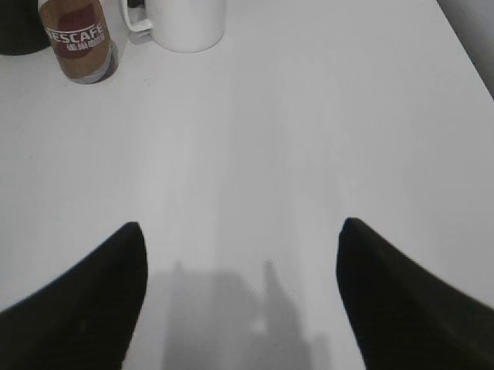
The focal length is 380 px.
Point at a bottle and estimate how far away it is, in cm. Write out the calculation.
Pixel: (74, 23)
Endpoints: (51, 45), (107, 29)
Size in pixels = sqrt((107 - 51)^2 + (45 - 29)^2) = 58 px
Actual size: about 5.4 cm
Distance from the camera = focal length * actual size / size in pixels = 380 * 5.4 / 58 = 35.4 cm
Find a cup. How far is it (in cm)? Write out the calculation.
Pixel: (182, 26)
Endpoints: (127, 26), (225, 26)
Size in pixels = 225 - 127 = 98 px
Actual size: about 10.9 cm
Distance from the camera = focal length * actual size / size in pixels = 380 * 10.9 / 98 = 42.3 cm
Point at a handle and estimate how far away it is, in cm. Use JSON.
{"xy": [144, 25], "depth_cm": 42.3}
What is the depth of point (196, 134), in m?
0.364
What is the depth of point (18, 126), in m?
0.359
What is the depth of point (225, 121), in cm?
37.6
